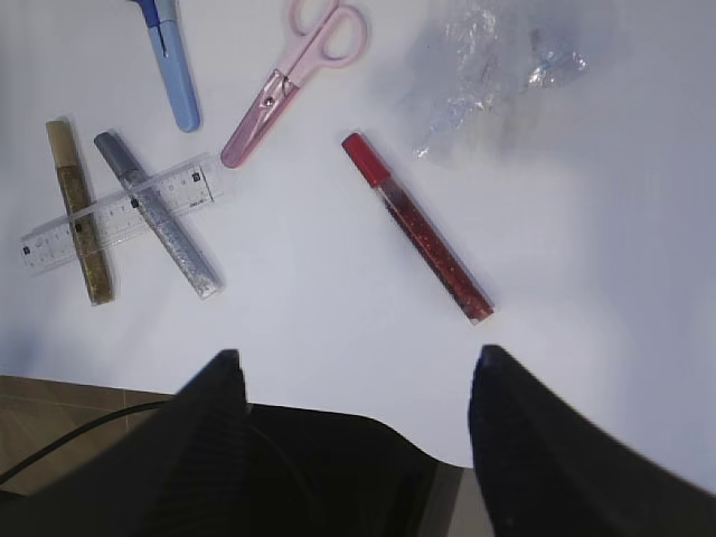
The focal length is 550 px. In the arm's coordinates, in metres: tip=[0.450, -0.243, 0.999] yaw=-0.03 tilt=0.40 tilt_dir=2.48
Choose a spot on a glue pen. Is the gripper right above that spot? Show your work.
Glue pen: pixel (415, 227)
Going straight down, the gripper lands at: (465, 223)
Error right in the picture ~ -0.027 m
Error up in the picture ~ -0.002 m
Picture right, in the arm's axes = (cos(yaw), sin(yaw)) = (cos(-0.03), sin(-0.03)) = (1.000, -0.030)
Picture up, in the arm's axes = (-sin(yaw), cos(yaw)) = (0.030, 1.000)
Move = error right * picture right + error up * picture up = -0.027 * (1.000, -0.030) + (-0.002) * (0.030, 1.000) = (-0.027, -0.001) m
Target = tip + move = (0.450, -0.243) + (-0.027, -0.001) = (0.423, -0.244) m
Distance to move = sqrt((-0.027)**2 + (-0.001)**2) = 0.027 m
Lined up (within 0.02 m)? 0.027 >= 0.02, so no
